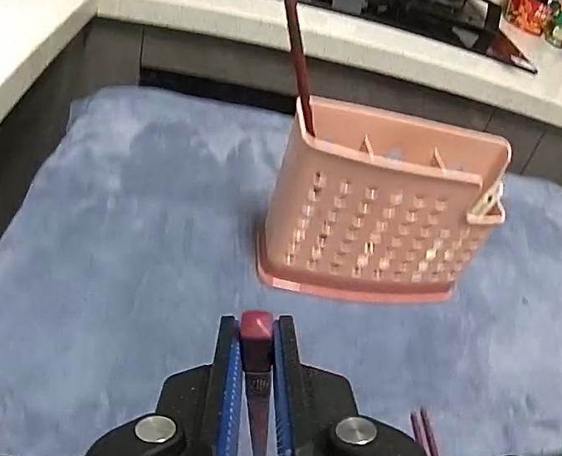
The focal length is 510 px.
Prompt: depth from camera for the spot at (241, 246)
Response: 17.8 inches.

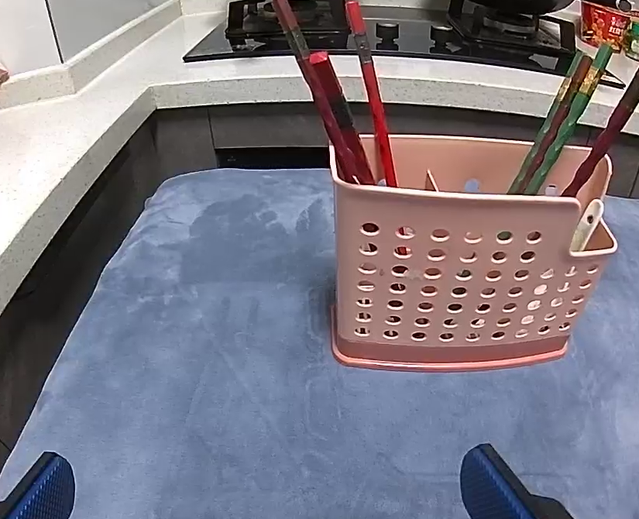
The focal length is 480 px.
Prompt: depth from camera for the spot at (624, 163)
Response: 26.7 inches.

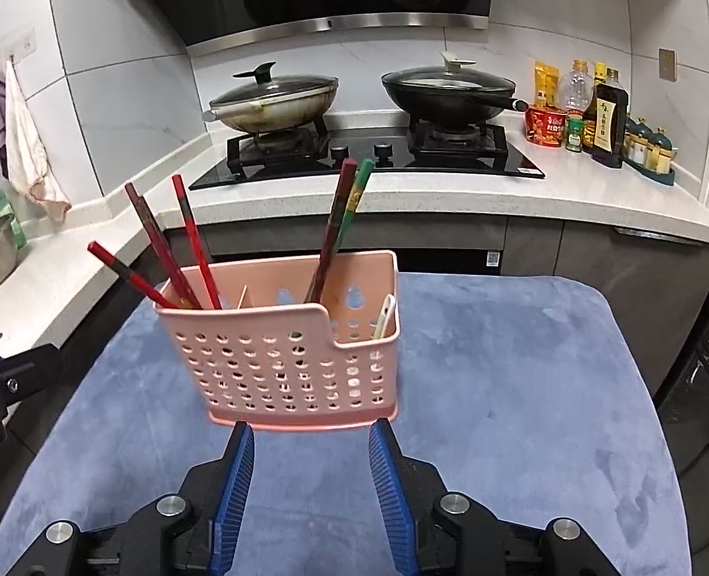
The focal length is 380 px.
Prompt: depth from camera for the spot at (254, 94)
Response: 30.9 inches.

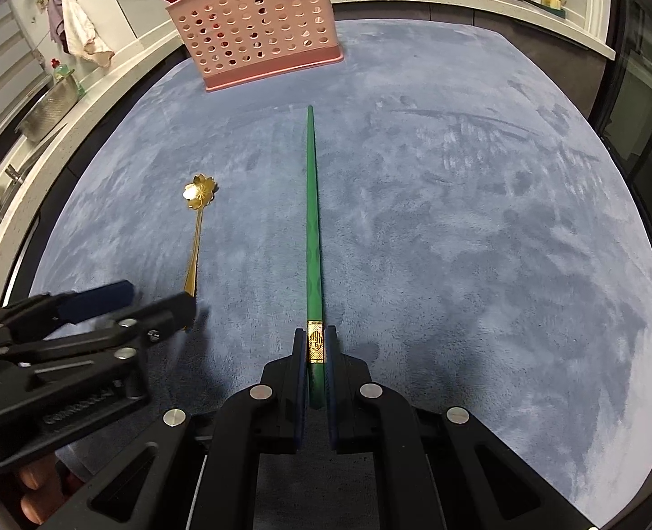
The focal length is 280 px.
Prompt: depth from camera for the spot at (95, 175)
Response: 11.2 inches.

